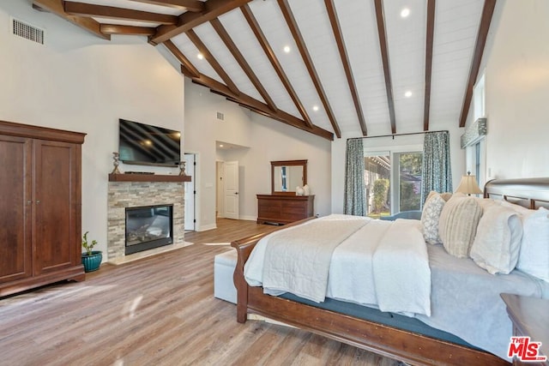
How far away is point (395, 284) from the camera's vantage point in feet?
5.36

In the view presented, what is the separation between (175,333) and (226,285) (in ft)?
2.19

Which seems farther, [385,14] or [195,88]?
[195,88]

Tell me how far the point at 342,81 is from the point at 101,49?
4.13 meters

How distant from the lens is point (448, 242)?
1899mm

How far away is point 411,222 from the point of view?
3.00 meters

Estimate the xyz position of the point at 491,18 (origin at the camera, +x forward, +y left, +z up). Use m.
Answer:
(3.29, -2.79, 2.12)

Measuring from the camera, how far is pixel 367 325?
5.82ft

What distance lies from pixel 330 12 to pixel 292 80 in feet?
5.78

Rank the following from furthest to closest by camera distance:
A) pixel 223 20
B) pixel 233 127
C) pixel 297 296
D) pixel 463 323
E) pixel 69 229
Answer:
pixel 233 127 > pixel 223 20 > pixel 69 229 > pixel 297 296 > pixel 463 323

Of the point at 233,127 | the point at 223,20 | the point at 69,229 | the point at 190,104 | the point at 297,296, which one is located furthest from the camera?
the point at 233,127

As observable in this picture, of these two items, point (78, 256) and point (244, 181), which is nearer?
point (78, 256)

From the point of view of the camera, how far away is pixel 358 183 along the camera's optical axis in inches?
256

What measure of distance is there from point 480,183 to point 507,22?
2.57m

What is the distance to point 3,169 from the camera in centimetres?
263

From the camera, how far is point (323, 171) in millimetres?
7355

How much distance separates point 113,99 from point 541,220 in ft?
16.6

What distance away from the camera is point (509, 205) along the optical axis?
6.64 ft

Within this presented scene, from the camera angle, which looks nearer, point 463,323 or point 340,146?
point 463,323

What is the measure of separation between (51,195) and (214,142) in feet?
13.4

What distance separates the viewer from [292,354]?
6.20 ft

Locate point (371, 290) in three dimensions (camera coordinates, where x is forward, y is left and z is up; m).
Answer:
(1.71, -0.65, -0.71)

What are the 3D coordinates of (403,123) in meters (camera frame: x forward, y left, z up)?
(5.91, -2.98, 1.39)
